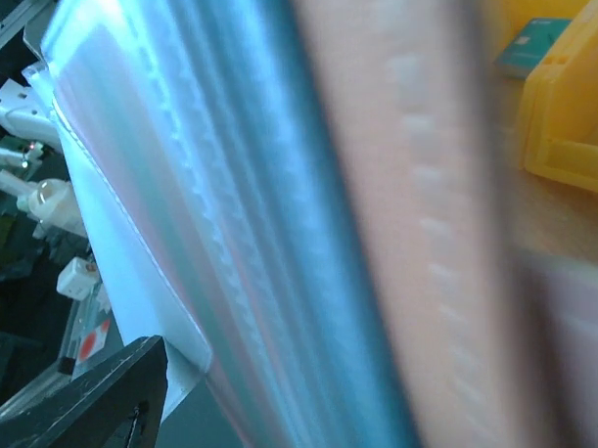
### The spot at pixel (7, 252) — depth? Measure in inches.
Somewhere near 209.3 inches.

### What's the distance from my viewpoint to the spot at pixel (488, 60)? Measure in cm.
About 37.0 centimetres.

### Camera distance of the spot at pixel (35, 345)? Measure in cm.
Close to 321.4 centimetres.

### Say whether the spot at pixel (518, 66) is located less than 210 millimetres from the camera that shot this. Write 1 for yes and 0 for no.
0

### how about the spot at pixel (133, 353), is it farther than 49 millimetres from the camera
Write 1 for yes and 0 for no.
1

